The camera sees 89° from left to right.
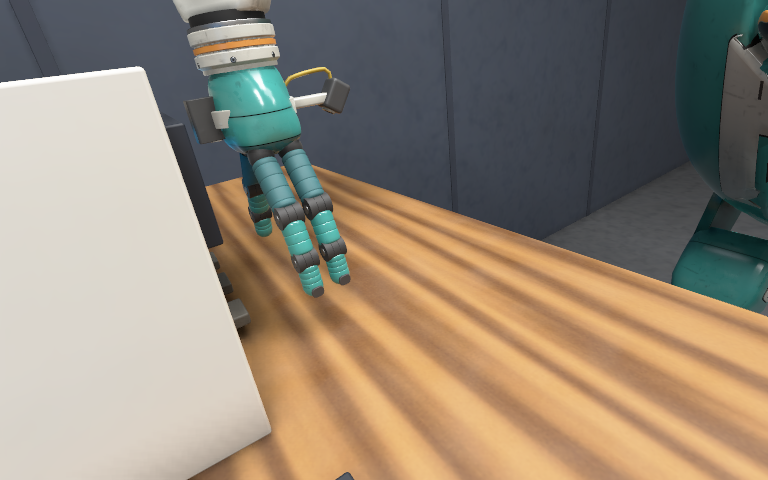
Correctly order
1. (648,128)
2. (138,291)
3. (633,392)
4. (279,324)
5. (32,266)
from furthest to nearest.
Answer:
(648,128), (279,324), (633,392), (138,291), (32,266)

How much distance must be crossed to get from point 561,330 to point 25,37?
1083 mm

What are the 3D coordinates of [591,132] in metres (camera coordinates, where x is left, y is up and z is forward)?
(-1.060, 0.549, 2.019)

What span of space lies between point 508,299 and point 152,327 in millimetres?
248

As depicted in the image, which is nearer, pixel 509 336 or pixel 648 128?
pixel 509 336

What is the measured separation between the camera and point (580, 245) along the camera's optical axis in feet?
6.38

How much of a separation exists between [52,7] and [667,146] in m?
3.07

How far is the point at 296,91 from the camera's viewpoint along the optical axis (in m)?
1.12

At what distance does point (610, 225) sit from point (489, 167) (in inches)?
35.55

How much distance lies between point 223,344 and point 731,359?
29.1 centimetres

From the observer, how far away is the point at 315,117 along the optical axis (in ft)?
3.84

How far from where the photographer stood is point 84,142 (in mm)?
143

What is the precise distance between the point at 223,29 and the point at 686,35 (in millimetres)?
519

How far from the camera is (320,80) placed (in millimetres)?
1146

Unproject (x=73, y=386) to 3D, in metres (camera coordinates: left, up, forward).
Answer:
(0.130, -0.061, 0.166)

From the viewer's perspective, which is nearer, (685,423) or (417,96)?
(685,423)

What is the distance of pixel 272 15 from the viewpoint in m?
1.02

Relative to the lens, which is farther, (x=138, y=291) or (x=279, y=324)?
(x=279, y=324)

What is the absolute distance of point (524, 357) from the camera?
25.9cm

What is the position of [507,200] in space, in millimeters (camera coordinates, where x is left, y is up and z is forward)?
(-560, 179, 1793)

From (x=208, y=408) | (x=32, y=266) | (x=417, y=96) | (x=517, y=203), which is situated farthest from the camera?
(x=517, y=203)

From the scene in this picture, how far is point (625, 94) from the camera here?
2.10 metres

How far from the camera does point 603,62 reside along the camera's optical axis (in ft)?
6.22
